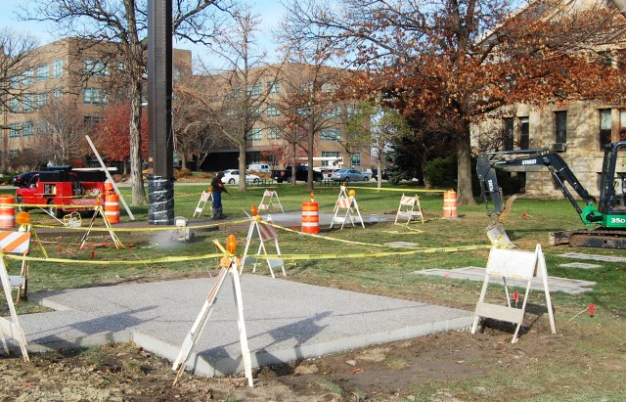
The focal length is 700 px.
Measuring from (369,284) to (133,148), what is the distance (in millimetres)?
22580

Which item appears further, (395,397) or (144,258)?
(144,258)

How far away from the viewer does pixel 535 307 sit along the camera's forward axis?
947 centimetres

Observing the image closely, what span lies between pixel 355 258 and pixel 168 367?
7.93m

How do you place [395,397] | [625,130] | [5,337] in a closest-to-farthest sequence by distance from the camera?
1. [395,397]
2. [5,337]
3. [625,130]

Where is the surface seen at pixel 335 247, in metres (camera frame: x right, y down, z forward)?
(0.50, 1.08, 16.12)

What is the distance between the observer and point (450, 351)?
288 inches

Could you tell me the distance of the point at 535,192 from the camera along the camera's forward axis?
132 feet

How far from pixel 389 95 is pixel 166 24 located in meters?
14.1

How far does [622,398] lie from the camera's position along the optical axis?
5773 millimetres

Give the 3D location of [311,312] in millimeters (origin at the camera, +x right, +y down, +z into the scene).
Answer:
(-18, 1381, 8703)

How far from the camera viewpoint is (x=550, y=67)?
1062 inches

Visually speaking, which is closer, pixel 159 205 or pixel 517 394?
pixel 517 394

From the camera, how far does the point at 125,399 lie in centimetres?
563

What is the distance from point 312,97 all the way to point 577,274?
20.0 metres

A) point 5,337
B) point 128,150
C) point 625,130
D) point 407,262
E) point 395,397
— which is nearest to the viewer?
point 395,397

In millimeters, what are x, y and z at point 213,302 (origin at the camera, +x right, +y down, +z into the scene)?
(-890, 912, 6301)

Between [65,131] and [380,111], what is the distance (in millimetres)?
32488

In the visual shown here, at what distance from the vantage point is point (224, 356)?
6.49 m

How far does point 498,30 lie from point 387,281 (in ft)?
62.9

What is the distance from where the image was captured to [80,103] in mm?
76625

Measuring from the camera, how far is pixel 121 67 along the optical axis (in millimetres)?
32219

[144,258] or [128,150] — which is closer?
[144,258]
